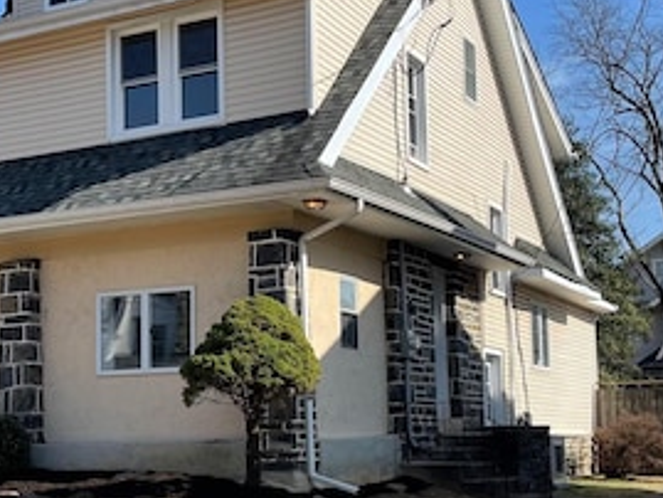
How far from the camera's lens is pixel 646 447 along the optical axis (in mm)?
23677

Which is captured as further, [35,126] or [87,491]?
[35,126]

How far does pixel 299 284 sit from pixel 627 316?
80.4ft

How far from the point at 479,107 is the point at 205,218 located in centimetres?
720

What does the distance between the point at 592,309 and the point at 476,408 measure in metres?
8.93

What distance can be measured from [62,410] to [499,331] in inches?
326

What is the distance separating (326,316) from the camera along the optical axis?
45.6 feet

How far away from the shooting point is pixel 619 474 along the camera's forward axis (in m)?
23.6

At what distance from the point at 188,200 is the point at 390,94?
3.76m

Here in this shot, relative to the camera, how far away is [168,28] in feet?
49.9

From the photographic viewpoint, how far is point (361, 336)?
14.8 meters

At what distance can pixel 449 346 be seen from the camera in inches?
675

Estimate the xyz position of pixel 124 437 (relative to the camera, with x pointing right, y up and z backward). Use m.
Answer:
(-2.47, -2.25, -14.03)

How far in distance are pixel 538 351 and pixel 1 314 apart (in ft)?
36.6

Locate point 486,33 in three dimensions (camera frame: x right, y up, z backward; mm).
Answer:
(2555, 3565, -20130)

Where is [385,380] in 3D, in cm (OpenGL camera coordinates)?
(69, -169, -1534)

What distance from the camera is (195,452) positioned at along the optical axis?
1352 cm

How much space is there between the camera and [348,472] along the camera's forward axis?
13.9 m

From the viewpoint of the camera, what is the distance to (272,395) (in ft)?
39.7

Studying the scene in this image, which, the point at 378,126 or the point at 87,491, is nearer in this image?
the point at 87,491

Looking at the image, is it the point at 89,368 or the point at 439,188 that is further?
the point at 439,188
